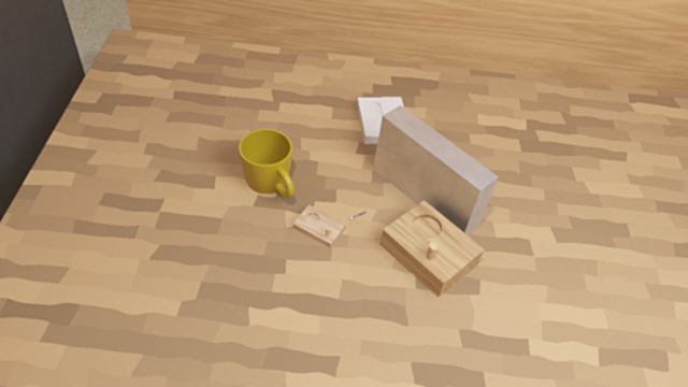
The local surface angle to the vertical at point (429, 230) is 89°.
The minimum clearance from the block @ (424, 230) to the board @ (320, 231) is 5 centimeters.
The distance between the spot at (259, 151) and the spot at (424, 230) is 27 centimeters.
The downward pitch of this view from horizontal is 49°.
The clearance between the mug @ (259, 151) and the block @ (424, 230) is 13 centimeters.
